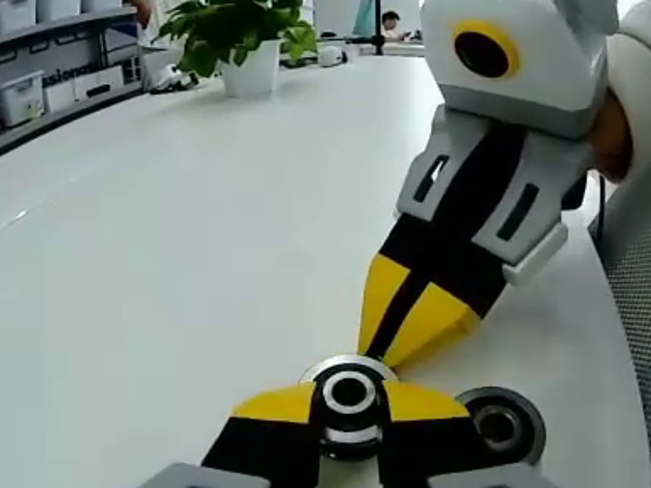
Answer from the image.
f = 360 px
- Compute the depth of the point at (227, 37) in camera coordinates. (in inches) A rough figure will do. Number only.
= 26
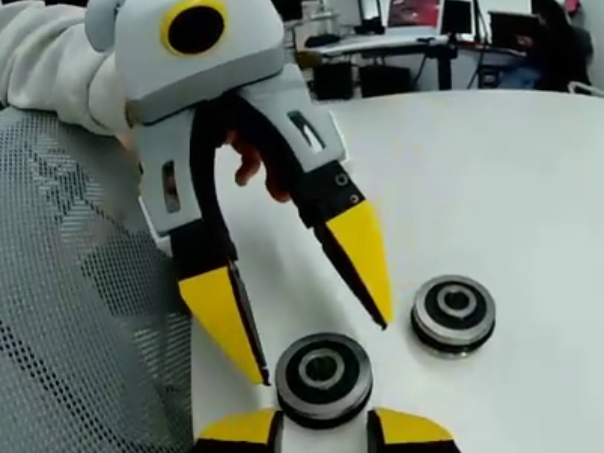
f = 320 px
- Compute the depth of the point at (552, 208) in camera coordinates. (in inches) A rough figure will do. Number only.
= 8
